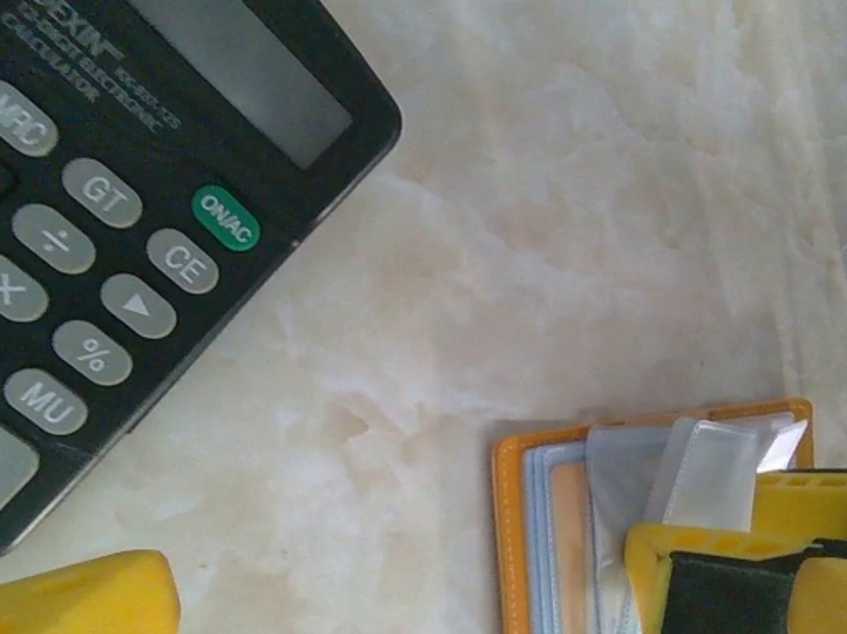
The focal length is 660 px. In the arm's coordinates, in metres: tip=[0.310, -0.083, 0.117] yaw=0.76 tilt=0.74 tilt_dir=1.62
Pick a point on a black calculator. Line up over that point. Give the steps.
Black calculator: pixel (107, 196)
Where the gripper would land: (292, 498)
Error right in the image: about -0.048 m
Error up in the image: about 0.071 m
Image right, in the arm's axes = (cos(yaw), sin(yaw)) = (cos(0.76), sin(0.76)) = (0.725, 0.689)
Image up, in the arm's axes = (-sin(yaw), cos(yaw)) = (-0.689, 0.725)
Move = error right * image right + error up * image up = -0.048 * (0.725, 0.689) + 0.071 * (-0.689, 0.725) = (-0.084, 0.018) m
New position = tip + move = (0.310, -0.083) + (-0.084, 0.018) = (0.226, -0.065) m
Distance to move = sqrt((-0.084)^2 + 0.018^2) = 0.086 m
Already lined up (within 0.02 m)? 0.086 >= 0.02, so no
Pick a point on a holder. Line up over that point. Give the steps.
Holder: pixel (538, 594)
Where the gripper would land: (292, 498)
Error right in the image: about 0.079 m
Error up in the image: about -0.035 m
Image right, in the arm's axes = (cos(yaw), sin(yaw)) = (cos(0.76), sin(0.76)) = (0.725, 0.689)
Image up, in the arm's axes = (-sin(yaw), cos(yaw)) = (-0.689, 0.725)
Move = error right * image right + error up * image up = 0.079 * (0.725, 0.689) + (-0.035) * (-0.689, 0.725) = (0.081, 0.029) m
New position = tip + move = (0.310, -0.083) + (0.081, 0.029) = (0.391, -0.054) m
Distance to move = sqrt(0.081^2 + 0.029^2) = 0.086 m
Already lined up (within 0.02 m)? 0.086 >= 0.02, so no
